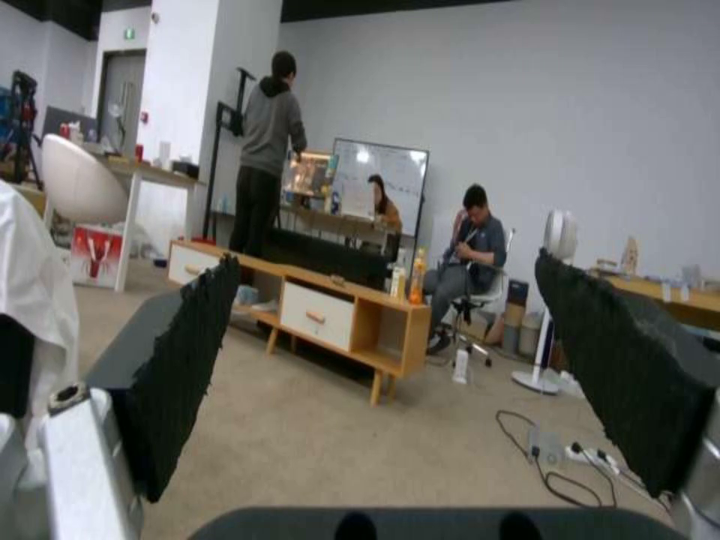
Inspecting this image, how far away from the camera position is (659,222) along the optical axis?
359.1 cm

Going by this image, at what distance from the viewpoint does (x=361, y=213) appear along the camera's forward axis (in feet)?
10.476

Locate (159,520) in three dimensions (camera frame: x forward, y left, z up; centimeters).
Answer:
(83.5, 47.0, -44.3)

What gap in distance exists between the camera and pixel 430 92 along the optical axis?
15.776ft

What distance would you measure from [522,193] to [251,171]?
9.975ft

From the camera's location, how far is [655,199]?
3.618 m

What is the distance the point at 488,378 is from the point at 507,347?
1.333 m

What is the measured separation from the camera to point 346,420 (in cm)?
154.1

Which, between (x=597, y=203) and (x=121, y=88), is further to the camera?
(x=121, y=88)

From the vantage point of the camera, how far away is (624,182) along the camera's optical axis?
147.72 inches

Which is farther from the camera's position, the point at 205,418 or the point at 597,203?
the point at 597,203

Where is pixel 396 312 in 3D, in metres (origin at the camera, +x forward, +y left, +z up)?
(1.962, -0.187, -0.182)

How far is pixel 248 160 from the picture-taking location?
116.12 inches

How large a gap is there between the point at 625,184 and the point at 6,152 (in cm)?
624.5

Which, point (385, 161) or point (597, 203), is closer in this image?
point (597, 203)

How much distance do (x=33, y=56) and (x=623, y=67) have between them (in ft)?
27.213

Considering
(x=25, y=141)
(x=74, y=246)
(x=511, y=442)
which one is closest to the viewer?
(x=511, y=442)

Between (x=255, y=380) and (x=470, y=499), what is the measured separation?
1.011 metres

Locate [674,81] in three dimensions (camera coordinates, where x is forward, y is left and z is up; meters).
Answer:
(3.607, -3.105, 1.379)

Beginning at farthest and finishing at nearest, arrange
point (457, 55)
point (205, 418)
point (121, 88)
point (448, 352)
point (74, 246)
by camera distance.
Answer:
point (121, 88) → point (457, 55) → point (448, 352) → point (74, 246) → point (205, 418)

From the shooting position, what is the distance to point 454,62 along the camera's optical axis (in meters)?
4.666

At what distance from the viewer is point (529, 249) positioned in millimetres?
4133

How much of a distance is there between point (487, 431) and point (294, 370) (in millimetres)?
1006
